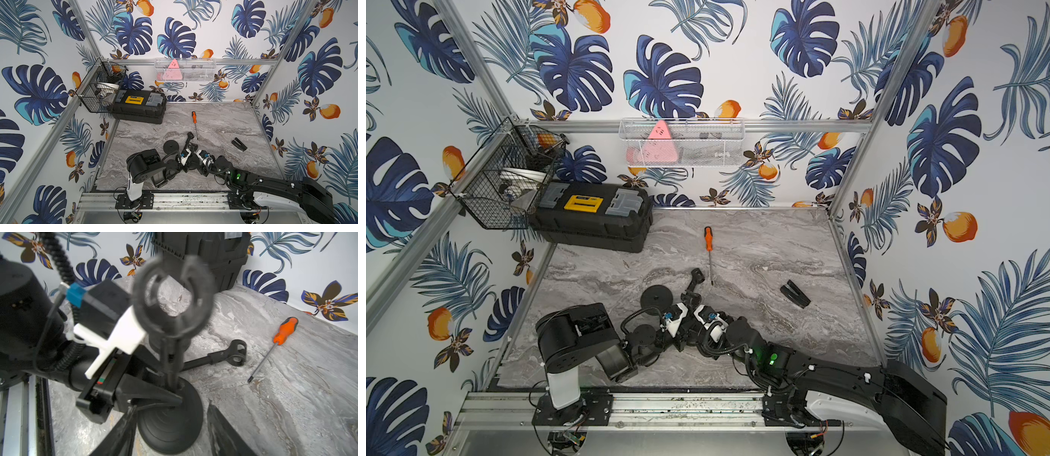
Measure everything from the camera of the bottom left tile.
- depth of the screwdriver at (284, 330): 33 cm
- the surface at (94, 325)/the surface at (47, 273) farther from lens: The surface at (47, 273)
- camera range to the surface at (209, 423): 9 cm
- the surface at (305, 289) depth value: 43 cm
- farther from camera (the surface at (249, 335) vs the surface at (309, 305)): The surface at (309, 305)
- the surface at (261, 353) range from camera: 32 cm
